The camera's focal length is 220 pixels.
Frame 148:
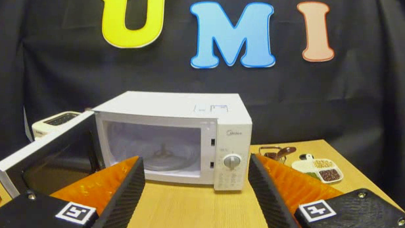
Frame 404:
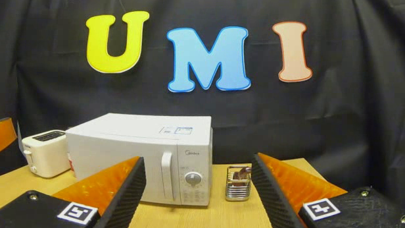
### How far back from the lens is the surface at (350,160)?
0.78 metres

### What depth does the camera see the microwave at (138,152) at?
0.51 metres

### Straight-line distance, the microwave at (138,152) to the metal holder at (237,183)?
0.28 metres

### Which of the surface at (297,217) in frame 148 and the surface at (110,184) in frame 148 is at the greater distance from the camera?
The surface at (110,184) in frame 148

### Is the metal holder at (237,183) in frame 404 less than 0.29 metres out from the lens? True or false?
False

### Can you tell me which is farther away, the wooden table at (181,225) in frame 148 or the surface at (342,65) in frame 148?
The surface at (342,65) in frame 148

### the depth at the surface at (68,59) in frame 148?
0.80 metres

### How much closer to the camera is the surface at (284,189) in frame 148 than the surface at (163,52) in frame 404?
0.74 metres

